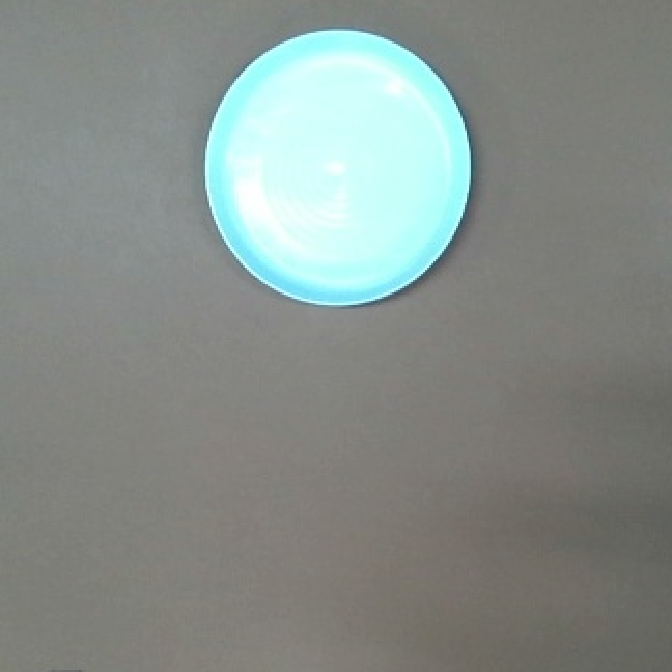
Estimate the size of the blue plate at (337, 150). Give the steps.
True size ~ 18.3 cm
Opposite edges: (338, 32), (338, 303)
Size in the image = 303 - 32 = 271 px
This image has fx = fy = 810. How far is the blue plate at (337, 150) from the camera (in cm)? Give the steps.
Depth = focal length * true size / size in the image = 810 * 18.3 / 271 = 54.7 cm
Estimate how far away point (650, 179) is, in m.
0.559
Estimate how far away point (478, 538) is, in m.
0.612
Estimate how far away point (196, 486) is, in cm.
62.0
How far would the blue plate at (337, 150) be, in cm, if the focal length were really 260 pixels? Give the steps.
Depth = focal length * true size / size in the image = 260 * 18.3 / 271 = 17.6 cm
